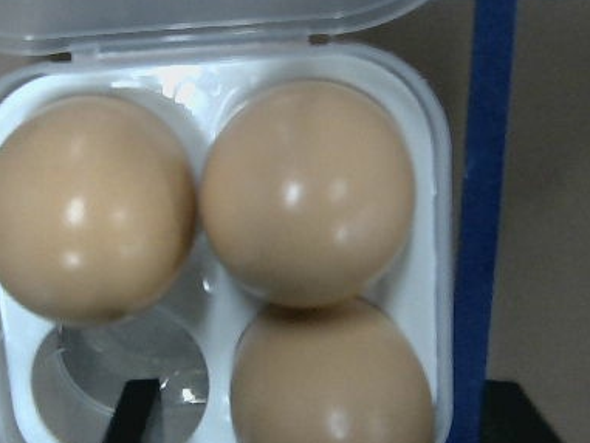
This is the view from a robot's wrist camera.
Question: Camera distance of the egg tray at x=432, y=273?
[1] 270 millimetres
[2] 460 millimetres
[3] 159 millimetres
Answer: 3

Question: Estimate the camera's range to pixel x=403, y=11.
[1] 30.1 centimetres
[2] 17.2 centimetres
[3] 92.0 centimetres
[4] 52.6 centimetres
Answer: 2

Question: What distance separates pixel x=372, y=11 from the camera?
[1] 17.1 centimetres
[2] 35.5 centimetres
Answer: 1

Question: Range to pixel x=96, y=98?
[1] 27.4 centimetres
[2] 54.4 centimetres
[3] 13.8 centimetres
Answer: 3

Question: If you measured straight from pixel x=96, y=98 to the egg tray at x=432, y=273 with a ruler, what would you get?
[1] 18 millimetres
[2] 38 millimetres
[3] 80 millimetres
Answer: 3

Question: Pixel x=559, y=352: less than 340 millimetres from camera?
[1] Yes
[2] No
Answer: 1

